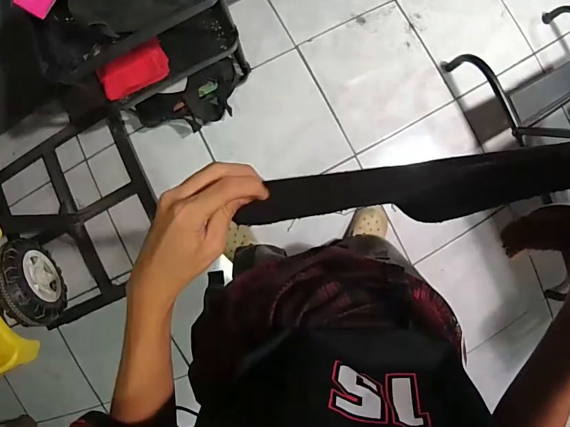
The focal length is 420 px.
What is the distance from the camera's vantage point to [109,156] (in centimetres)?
129.8

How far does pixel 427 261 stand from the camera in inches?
51.98

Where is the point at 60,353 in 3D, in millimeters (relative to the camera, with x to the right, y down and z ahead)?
(-817, 550, 1354)

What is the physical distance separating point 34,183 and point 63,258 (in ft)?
0.938

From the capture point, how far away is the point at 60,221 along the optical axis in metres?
1.279

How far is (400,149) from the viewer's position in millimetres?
1239

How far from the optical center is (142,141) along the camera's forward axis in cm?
127.2

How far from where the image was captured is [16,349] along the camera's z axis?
1.860 feet

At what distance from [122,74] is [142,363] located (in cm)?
76.3

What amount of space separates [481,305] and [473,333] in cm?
10.2

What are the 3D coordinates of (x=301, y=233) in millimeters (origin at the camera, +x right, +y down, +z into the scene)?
(50, 60, 1299)

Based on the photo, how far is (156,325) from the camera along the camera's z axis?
343mm

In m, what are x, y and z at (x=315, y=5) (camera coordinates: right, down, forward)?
(0.102, -0.673, 1.258)

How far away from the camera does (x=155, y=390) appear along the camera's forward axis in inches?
13.78

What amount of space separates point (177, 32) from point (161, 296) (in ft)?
2.997

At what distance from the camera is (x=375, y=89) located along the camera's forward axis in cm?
126.2

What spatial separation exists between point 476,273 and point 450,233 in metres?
0.175

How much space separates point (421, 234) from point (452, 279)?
20.4 centimetres
